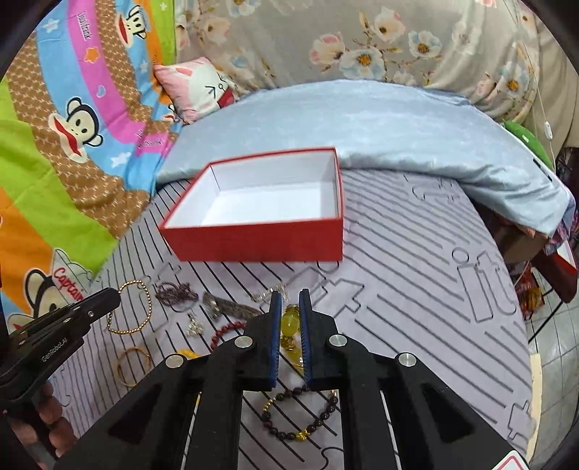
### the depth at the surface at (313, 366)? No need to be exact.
3 inches

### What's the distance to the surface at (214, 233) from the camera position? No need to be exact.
10 inches

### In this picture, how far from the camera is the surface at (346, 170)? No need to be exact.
15 inches

